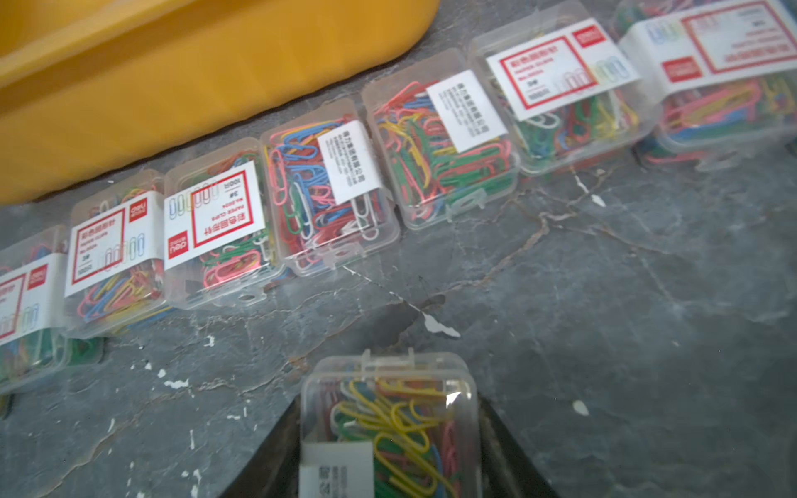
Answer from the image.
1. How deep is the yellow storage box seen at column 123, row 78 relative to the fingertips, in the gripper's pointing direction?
That'd be 0.07 metres.
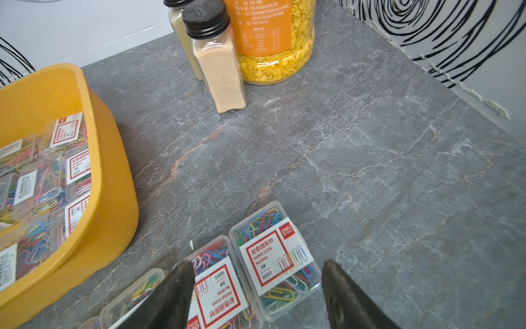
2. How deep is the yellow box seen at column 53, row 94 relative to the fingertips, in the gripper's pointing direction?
That'd be 0.19 metres.
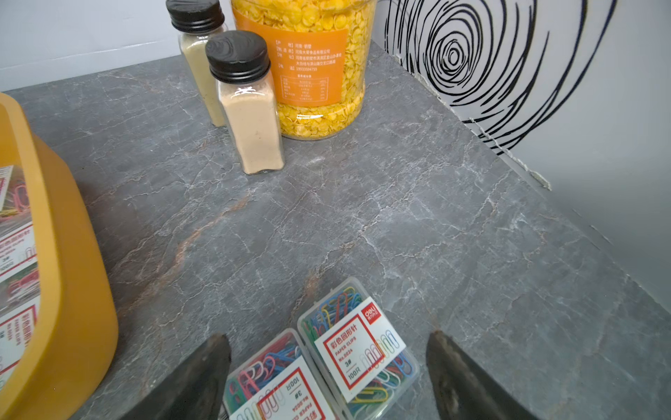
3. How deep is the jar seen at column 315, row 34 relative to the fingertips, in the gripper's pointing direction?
That'd be 0.15 metres.
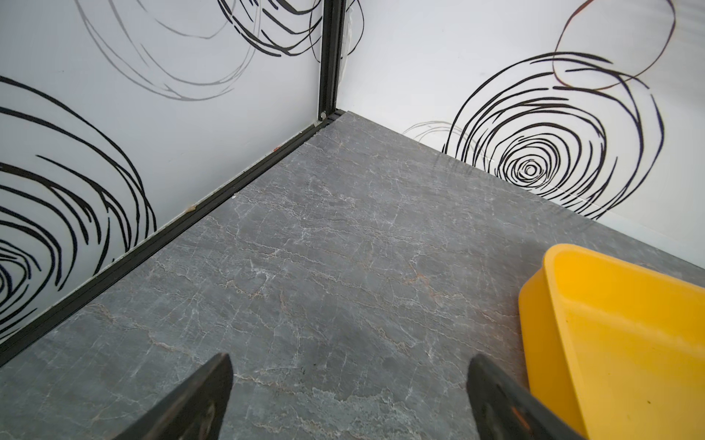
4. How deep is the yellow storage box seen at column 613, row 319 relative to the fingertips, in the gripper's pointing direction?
That'd be 0.15 metres.
